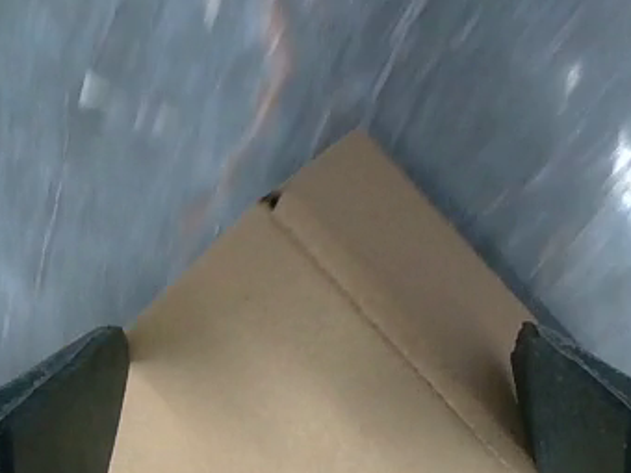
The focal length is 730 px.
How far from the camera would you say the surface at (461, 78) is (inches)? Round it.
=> 8
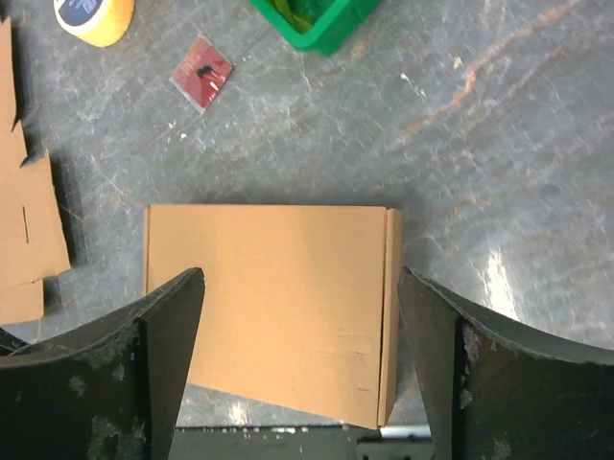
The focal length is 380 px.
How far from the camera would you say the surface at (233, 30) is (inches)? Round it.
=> 17
